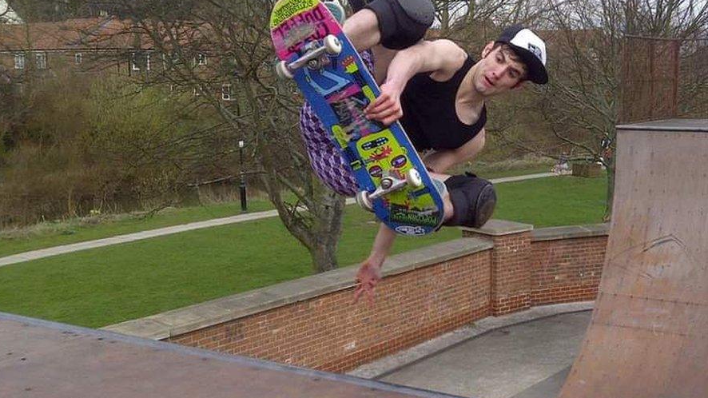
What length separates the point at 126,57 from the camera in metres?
12.1

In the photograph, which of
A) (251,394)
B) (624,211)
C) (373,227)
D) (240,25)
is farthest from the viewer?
(373,227)

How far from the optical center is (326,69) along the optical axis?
9.88 feet

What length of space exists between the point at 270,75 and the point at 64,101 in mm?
15143

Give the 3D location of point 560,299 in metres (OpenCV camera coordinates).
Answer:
(3.40, 1.65, 13.36)

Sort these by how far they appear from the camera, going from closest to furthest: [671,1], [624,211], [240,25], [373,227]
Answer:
1. [624,211]
2. [240,25]
3. [671,1]
4. [373,227]

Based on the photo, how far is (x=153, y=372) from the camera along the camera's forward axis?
130 inches

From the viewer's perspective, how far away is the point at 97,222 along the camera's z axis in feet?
69.0

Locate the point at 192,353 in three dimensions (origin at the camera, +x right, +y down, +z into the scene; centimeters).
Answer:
(-71, 68, 353)

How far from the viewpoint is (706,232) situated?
7854 millimetres

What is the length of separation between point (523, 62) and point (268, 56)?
312 inches

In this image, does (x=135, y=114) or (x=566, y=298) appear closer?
(x=566, y=298)

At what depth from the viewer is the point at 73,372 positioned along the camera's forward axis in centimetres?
334

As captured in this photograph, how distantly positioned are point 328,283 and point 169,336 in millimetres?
2516

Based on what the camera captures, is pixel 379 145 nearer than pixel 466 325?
Yes

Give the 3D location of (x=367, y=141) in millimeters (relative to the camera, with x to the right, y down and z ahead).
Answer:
(50, -216, 3062)

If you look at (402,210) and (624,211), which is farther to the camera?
(624,211)

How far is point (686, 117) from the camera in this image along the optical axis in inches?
601

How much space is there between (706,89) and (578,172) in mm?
14291

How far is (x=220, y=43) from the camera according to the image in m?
11.2

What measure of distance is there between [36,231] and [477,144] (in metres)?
18.1

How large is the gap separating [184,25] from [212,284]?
4.87 metres

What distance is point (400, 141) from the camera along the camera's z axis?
3026mm
